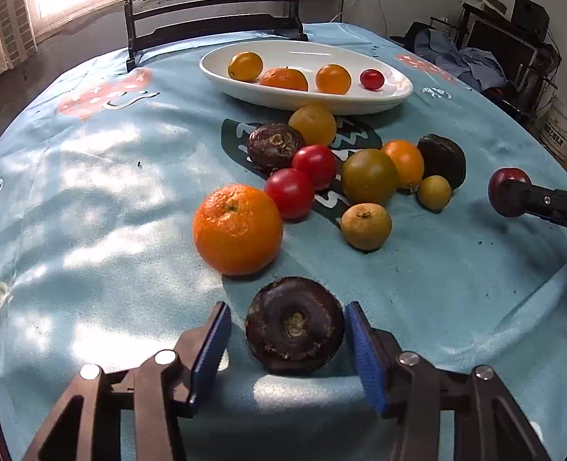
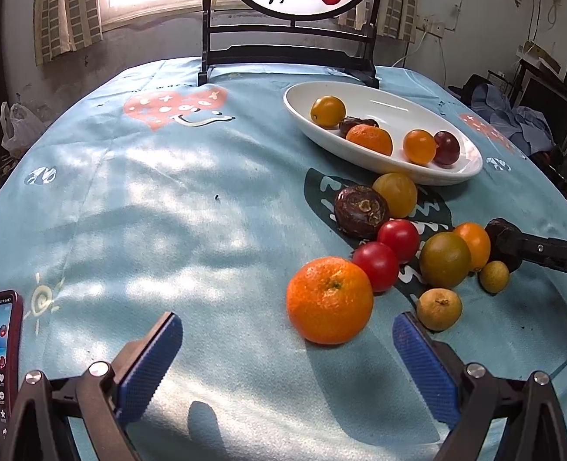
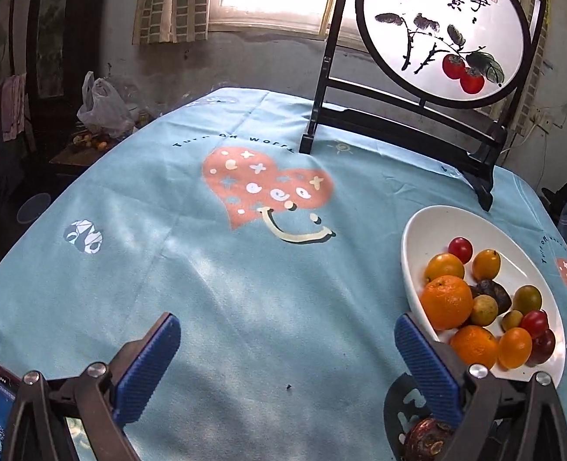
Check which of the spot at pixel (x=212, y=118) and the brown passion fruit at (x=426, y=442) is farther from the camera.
The spot at pixel (x=212, y=118).
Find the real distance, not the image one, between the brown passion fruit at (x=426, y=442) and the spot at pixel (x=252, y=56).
117.0 centimetres.
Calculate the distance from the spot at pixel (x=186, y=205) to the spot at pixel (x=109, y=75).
136.0 centimetres.
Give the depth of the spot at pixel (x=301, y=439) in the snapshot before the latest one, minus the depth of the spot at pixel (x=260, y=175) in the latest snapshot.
-22.1 centimetres.
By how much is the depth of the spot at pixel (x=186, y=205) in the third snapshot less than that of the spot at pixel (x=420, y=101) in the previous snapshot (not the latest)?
19.4 centimetres.
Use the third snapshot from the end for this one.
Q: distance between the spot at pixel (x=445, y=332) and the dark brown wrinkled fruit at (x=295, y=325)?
8.7 centimetres.
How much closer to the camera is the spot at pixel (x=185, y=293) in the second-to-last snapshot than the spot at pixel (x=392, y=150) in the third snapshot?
30.8 centimetres.
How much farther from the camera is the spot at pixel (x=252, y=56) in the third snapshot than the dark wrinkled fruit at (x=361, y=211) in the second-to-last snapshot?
72.0 centimetres.
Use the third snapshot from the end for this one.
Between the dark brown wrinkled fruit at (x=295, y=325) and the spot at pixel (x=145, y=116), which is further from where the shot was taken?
The spot at pixel (x=145, y=116).
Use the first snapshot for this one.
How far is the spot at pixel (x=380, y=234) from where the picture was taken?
13.7 centimetres.
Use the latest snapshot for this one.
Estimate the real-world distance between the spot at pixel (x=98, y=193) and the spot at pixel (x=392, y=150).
47.6 centimetres.
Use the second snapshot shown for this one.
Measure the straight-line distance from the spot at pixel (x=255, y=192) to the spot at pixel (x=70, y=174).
20.5 centimetres.
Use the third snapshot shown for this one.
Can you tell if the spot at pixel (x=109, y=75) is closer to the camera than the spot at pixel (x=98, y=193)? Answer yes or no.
No.
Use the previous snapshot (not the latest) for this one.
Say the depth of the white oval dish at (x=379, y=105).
36.8 centimetres.
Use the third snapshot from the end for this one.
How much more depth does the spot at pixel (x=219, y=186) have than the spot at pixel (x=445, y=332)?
6.1 centimetres.
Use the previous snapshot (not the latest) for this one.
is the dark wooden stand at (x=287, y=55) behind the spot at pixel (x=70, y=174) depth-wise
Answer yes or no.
Yes.
